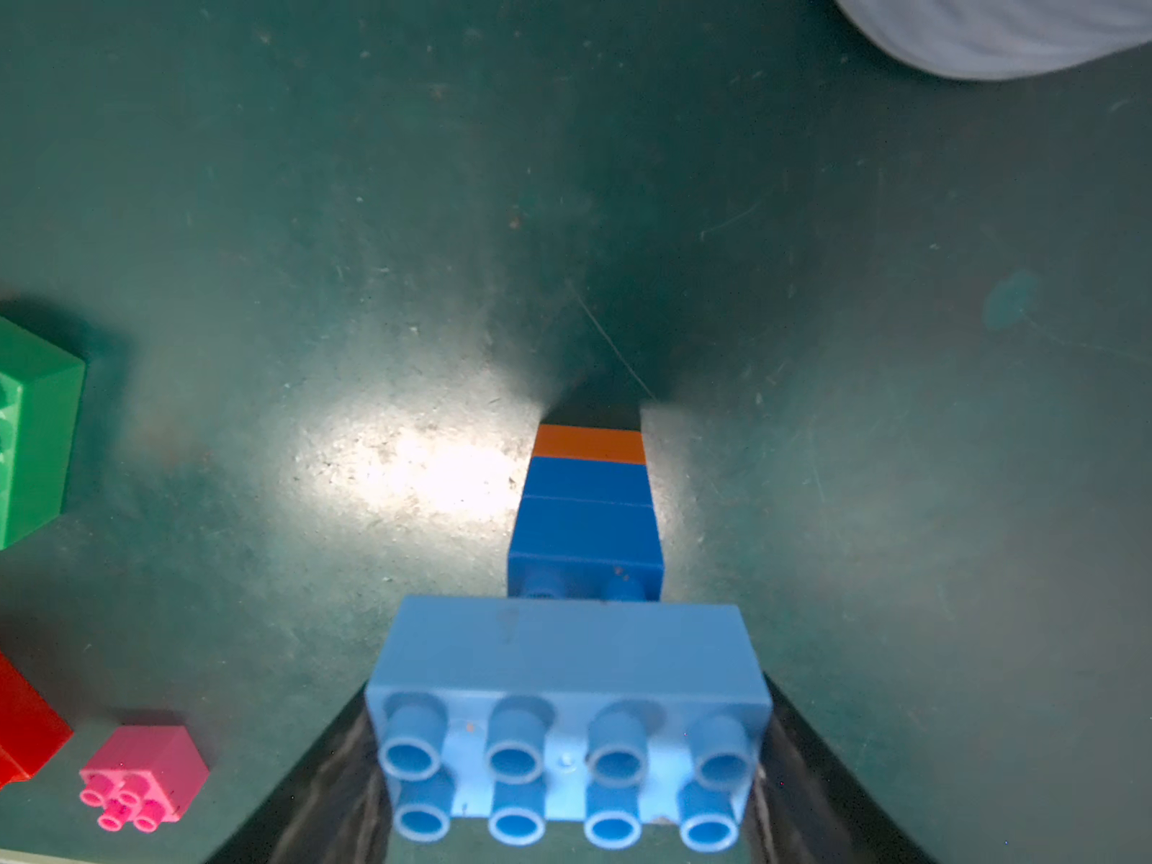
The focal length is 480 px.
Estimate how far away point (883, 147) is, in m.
0.119
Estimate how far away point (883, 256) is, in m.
0.128
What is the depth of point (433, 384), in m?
0.150
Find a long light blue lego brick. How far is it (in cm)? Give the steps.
Position in the image: (587, 712)
Edges: (371, 717), (763, 729)
Size in the image = sqrt((763 - 371)^2 + (729 - 717)^2) = 392 px
Actual size ≈ 6.1 cm
Depth = focal length * actual size / size in the image = 480 * 6.1 / 392 = 7.5 cm
